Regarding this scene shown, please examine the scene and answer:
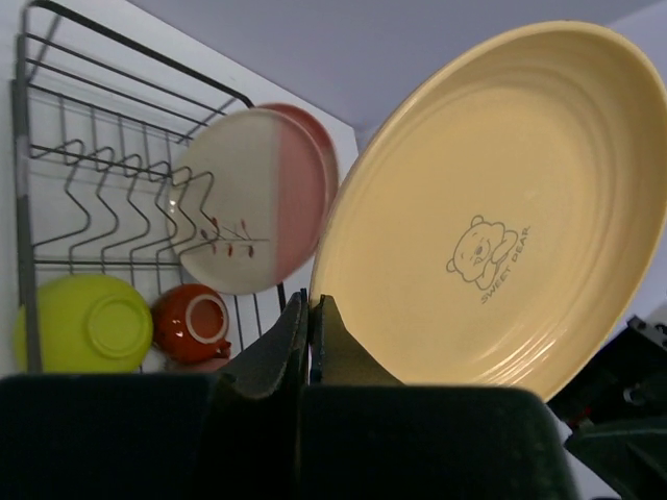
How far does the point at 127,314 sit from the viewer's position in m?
0.35

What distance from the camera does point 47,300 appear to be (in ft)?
1.05

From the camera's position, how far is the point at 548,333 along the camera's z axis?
231 millimetres

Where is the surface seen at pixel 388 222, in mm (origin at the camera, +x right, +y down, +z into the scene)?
(22, -12, 163)

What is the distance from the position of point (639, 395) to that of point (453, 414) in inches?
12.77

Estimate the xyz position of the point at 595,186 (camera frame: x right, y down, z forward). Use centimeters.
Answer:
(13.2, -3.3, 20.3)

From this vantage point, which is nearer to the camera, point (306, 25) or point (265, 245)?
point (265, 245)

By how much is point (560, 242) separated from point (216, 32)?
1.930 ft

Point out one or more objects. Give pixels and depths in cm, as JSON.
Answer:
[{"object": "twig plate", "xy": [236, 197], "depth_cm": 46.3}]

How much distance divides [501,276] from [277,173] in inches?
11.73

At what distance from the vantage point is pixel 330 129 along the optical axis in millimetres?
900

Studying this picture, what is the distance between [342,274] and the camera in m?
0.16

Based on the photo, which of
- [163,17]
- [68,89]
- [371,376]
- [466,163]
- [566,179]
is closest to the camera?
[371,376]

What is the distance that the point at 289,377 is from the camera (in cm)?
7.6

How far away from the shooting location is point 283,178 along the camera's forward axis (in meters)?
0.44

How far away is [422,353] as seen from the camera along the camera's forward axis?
0.667 ft

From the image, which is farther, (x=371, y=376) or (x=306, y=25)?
(x=306, y=25)

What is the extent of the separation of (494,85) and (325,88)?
2.310 ft
